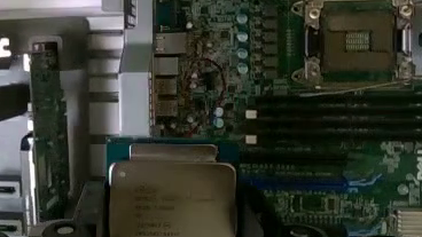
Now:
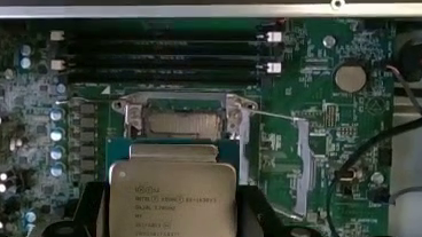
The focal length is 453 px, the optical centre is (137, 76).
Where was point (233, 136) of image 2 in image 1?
[405, 30]
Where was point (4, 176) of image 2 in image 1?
[195, 76]
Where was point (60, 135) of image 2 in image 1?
[246, 37]
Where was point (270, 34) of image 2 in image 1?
out of view
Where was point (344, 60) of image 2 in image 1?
out of view
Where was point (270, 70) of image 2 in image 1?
out of view
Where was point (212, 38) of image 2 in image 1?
out of view
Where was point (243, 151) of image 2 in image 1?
[415, 43]
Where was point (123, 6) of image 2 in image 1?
out of view
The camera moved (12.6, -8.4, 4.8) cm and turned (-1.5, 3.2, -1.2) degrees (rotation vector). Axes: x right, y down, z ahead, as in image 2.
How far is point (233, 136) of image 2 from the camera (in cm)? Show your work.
Same point in image 1: (405, 30)
Lens distortion: small
Corrected for the turn = (405, 30) rotated by (1.5, -3.2, 1.2) degrees = (374, 25)
Parallax in x = 374 - 233 = 141 px
Pixels from centre = 374 - 137 = 237 px
Depth = (focal length × move right - pixels from centre × move ahead) / parallax = (453 × 12.6 - 237 × 4.8) / 141 = (5707.8 - 1137.6) / 141 = 4570.2 / 141 = 32.4 cm
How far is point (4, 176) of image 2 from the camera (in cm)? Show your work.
Same point in image 1: (195, 76)
Lens distortion: small
Corrected for the turn = (195, 76) rotated by (1.5, -3.2, 1.2) degrees = (170, 65)
Parallax in x = 170 - 4 = 166 px
Pixels from centre = 170 - 137 = 33 px
Depth = (focal length × move right - pixels from centre × move ahead) / parallax = (453 × 12.6 - 33 × 4.8) / 166 = (5707.8 - 158.4) / 166 = 5549.4 / 166 = 33.4 cm
